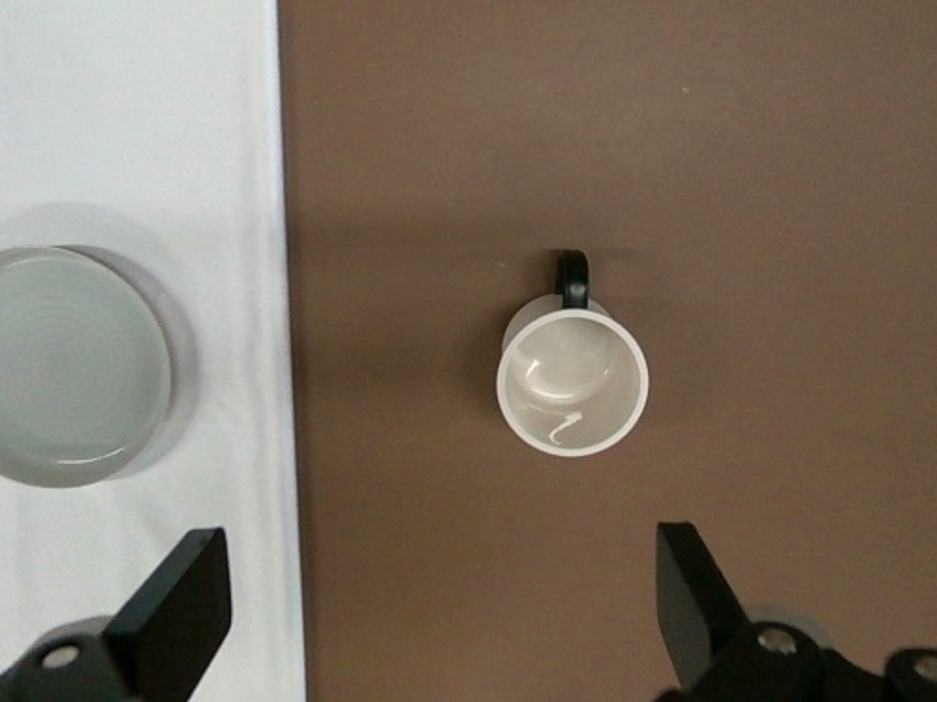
Lateral shift needed to align the end effector with the mug at (575, 376) (cm)? Leave out the unit. Count left as positive.
-7.7
Tell me the distance between the camera and the mug at (575, 376). In cm, please. Leave out the unit.
53.9
